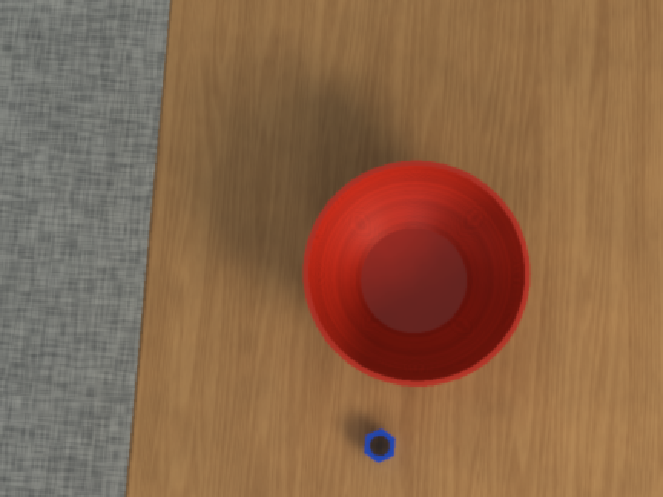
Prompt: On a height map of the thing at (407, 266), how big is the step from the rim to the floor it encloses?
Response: 4.7 centimetres

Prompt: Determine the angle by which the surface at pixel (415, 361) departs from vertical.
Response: 37°

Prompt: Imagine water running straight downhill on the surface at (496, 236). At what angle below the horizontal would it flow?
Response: 56°

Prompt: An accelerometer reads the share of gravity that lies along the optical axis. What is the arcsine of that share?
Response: 83°

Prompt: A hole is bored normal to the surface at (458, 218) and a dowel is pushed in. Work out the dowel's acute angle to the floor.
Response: 40°

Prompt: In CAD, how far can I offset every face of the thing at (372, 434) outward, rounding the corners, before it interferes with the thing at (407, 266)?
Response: 4.5 centimetres

